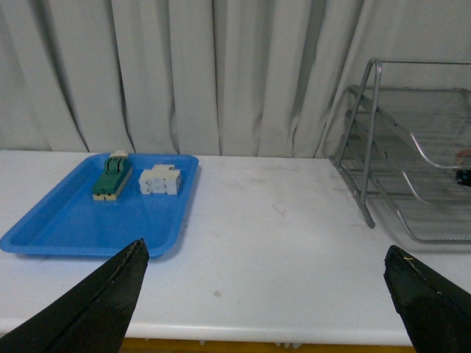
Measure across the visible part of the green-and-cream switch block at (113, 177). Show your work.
Real span ≈ 5.5 cm
Endpoints: (102, 172), (125, 184)
Span in the image = √((125 - 102)² + (184 - 172)²) = 26 px
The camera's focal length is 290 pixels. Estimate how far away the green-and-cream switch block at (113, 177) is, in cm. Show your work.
Depth = focal length · real span / span in the image = 290 · 5.5 / 26 = 61.3 cm
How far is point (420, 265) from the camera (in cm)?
8.5
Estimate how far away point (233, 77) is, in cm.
63.7
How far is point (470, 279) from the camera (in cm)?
43.0
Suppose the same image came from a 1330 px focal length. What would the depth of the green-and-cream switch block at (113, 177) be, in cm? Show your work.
Depth = focal length · real span / span in the image = 1330 · 5.5 / 26 = 281.3 cm
